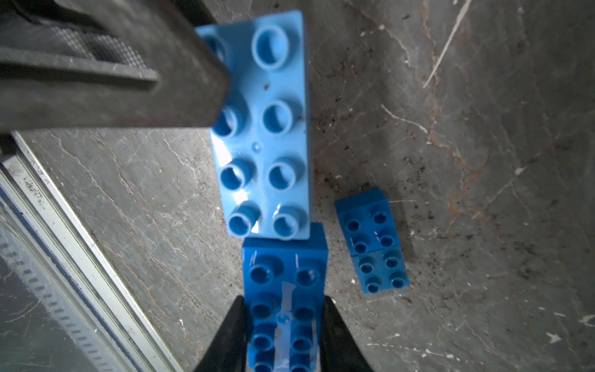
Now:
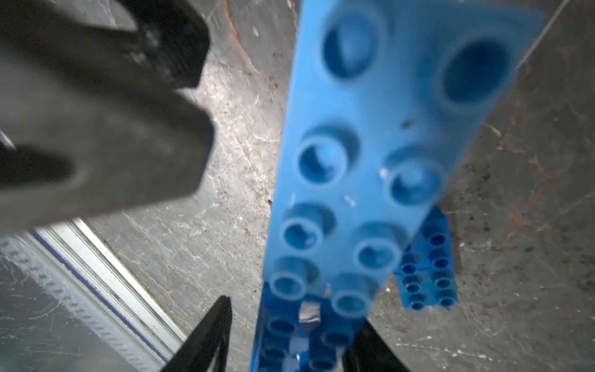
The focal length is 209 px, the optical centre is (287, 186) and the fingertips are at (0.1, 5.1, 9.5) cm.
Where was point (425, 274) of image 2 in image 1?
[377, 256]
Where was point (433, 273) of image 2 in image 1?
[384, 254]
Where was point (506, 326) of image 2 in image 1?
[466, 320]
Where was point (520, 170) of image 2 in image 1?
[448, 162]
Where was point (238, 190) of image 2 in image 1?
[215, 180]
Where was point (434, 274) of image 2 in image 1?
[384, 255]
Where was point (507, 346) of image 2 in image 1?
[471, 343]
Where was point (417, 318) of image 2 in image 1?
[383, 312]
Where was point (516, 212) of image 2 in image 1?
[452, 200]
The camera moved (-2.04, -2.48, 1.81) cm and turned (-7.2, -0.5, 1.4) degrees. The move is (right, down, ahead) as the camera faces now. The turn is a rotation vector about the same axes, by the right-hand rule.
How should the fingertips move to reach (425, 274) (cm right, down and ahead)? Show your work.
Match in image 1: (377, 256)
Lens distortion: small
With the camera's turn undone = (377, 256) rotated by (7.2, 0.5, -1.4) degrees = (378, 226)
Shift in y = 226 - 274 = -48 px
Pixels from centre = 226 - 186 = 40 px
Depth = (focal length * move down - pixels from centre * move ahead) / shift = (209 * (-2.48) - 40 * 1.81) / (-48) = (-518.32 - 72.4) / (-48) = -590.72 / (-48) = 12.3 cm
Right of the camera ~ 8.2 cm
Down from the camera ~ 4.9 cm
From the fingertips = (right, down, depth) - fingertips = (8.2, 4.9, 12.3) - (0.1, 5.1, 9.5) = (8.1, -0.2, 2.8) cm
Between the fingers? no
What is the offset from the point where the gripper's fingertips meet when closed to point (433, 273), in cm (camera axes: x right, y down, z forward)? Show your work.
Match in image 1: (384, 254)
Lens distortion: small
With the camera's turn undone = (384, 254) rotated by (7.2, 0.5, -1.4) degrees = (384, 224)
Shift in x = 384 - 433 = -49 px
Pixels from centre = 384 - 287 = 97 px
Depth = (focal length * move right - pixels from centre * move ahead) / shift = (209 * (-2.04) - 97 * 1.81) / (-49) = (-426.36 - 175.57) / (-49) = -601.93 / (-49) = 12.3 cm
Right of the camera ~ 8.6 cm
Down from the camera ~ 4.8 cm
From the fingertips = (right, down, depth) - fingertips = (8.6, 4.8, 12.3) - (0.1, 5.1, 9.5) = (8.5, -0.3, 2.8) cm
Between the fingers? no
